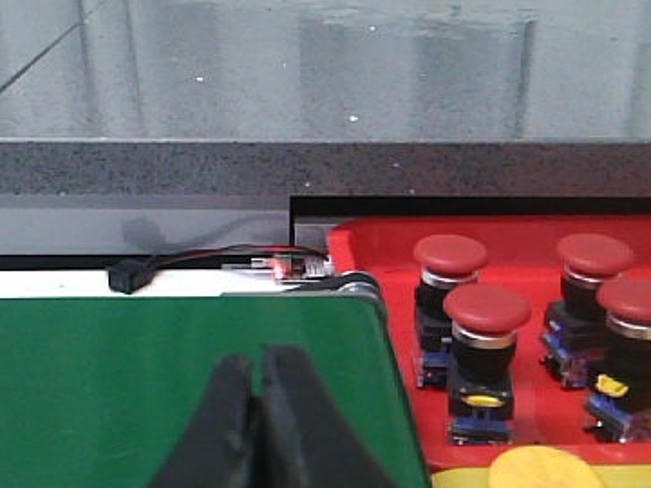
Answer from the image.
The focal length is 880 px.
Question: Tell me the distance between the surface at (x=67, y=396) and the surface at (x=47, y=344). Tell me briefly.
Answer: approx 4.2cm

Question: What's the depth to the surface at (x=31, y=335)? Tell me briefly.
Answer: About 39.0cm.

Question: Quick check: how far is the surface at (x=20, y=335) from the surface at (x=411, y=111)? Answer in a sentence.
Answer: It's about 34.4cm.

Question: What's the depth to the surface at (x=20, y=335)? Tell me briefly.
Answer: Somewhere near 39.0cm.

